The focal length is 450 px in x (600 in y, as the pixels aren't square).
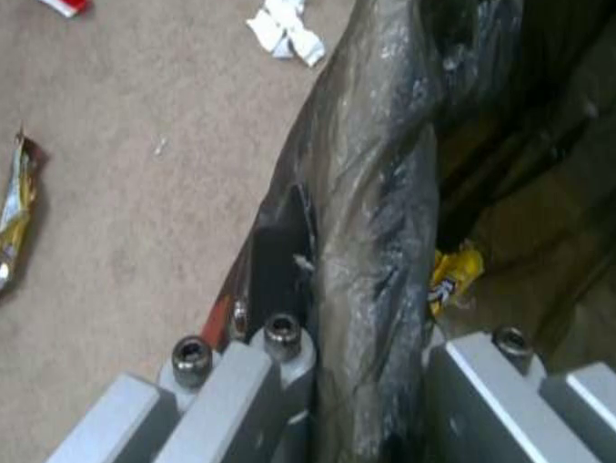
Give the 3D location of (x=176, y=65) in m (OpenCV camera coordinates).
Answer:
(-0.216, -0.204, 0.708)

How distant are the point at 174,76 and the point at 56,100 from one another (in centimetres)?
18.6

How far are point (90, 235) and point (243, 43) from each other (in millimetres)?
350

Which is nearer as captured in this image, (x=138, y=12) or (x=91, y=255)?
(x=91, y=255)

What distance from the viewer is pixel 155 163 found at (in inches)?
24.36

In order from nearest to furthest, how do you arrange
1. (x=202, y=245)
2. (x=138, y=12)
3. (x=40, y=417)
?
(x=40, y=417) → (x=202, y=245) → (x=138, y=12)

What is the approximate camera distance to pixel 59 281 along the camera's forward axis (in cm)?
52.9

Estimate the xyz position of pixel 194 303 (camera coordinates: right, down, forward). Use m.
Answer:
(-0.139, 0.065, 0.532)

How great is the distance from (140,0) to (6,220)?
409 mm

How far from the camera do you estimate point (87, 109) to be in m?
0.654

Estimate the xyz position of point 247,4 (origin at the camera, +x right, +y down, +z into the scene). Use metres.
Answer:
(-0.109, -0.305, 0.787)

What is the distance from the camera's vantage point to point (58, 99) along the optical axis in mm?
660

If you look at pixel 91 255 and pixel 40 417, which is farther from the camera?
pixel 91 255

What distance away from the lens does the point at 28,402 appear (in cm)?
46.4

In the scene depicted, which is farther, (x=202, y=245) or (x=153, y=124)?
(x=153, y=124)

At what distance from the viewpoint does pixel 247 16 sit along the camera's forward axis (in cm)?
77.1

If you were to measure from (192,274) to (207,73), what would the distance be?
0.279m

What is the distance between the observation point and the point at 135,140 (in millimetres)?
635

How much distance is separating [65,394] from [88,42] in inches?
18.28

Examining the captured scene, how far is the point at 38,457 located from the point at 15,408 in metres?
0.054

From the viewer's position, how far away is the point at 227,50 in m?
0.730

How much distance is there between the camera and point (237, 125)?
2.165 feet

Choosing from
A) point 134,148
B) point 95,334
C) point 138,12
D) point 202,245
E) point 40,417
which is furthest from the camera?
point 138,12
